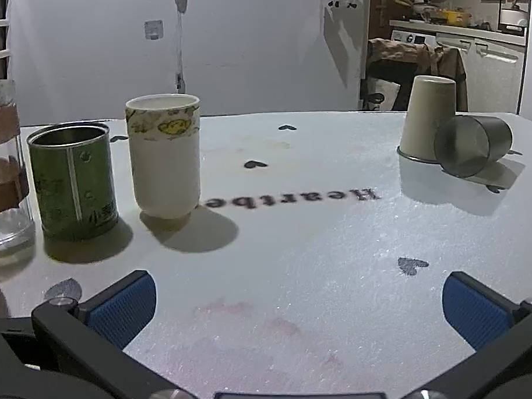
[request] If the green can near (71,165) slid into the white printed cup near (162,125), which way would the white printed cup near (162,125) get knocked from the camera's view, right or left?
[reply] right
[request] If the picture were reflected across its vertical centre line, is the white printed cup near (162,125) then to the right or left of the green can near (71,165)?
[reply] left
